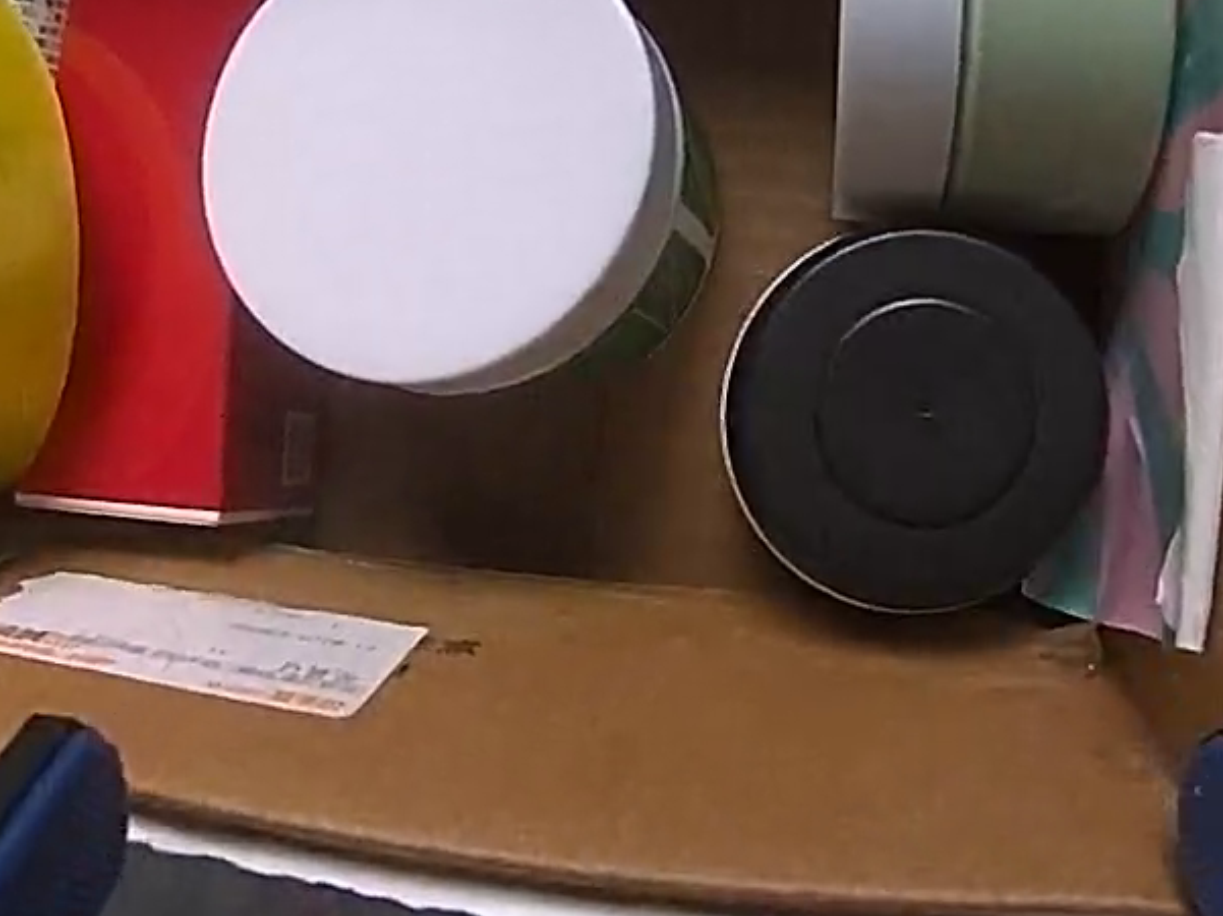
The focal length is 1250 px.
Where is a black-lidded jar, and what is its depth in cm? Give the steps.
Position in the image: (918, 393)
Opposite edges: (911, 229), (911, 615)
Size in pixels = 615 - 229 = 386 px
Real size ≈ 5.2 cm
Distance = focal length · real size / size in pixels = 1250 · 5.2 / 386 = 16.8 cm
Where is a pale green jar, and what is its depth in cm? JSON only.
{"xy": [1020, 7], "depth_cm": 14.2}
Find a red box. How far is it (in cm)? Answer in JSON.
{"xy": [165, 292], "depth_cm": 18.7}
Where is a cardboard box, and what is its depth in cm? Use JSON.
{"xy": [705, 760], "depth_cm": 13.5}
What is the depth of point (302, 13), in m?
0.172
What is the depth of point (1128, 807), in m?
0.123
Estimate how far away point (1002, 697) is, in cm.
15.3
